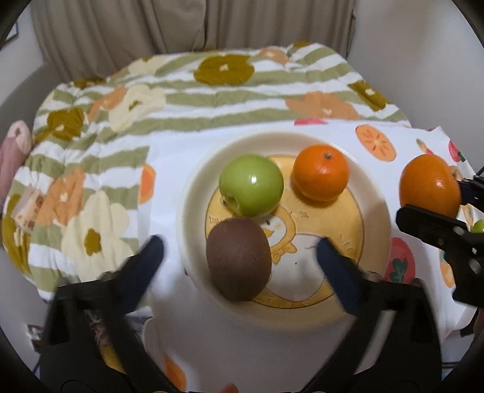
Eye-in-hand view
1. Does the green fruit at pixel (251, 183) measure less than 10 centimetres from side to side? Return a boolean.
True
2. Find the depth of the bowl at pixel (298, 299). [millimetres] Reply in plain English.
Measured from the camera, the bowl at pixel (298, 299) is 130 millimetres away.
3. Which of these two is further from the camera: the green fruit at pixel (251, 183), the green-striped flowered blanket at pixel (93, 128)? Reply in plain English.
Depth comparison of the green fruit at pixel (251, 183) and the green-striped flowered blanket at pixel (93, 128): the farther is the green-striped flowered blanket.
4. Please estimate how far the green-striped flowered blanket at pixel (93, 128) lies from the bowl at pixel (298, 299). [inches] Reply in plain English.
The real-world distance between the green-striped flowered blanket at pixel (93, 128) and the bowl at pixel (298, 299) is approximately 31.1 inches.
